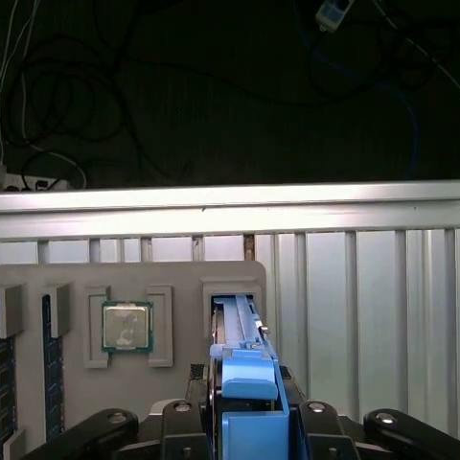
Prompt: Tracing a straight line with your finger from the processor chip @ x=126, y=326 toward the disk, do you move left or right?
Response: Right

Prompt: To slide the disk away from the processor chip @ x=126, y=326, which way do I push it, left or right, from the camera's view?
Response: Right

